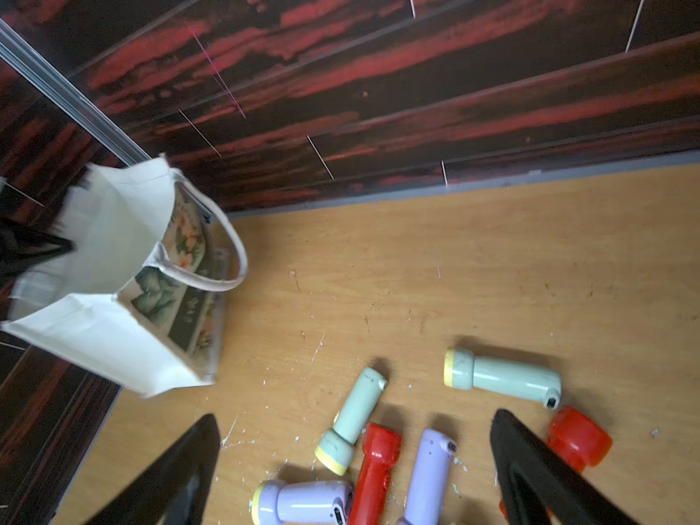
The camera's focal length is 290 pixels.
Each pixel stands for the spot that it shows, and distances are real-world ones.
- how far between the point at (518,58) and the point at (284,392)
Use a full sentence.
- Taking depth into account, the point at (518,58) and the point at (284,392) are 0.553 metres apart.
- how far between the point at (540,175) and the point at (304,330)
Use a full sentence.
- Taking depth into account, the point at (540,175) and the point at (304,330) are 0.462 metres apart.
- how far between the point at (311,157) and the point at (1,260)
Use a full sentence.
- Taking depth into account, the point at (311,157) and the point at (1,260) are 0.461 metres apart.
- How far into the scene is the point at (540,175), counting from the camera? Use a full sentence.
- Looking through the camera, the point at (540,175) is about 0.492 metres away.
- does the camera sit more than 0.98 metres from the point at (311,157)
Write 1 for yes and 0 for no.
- 0
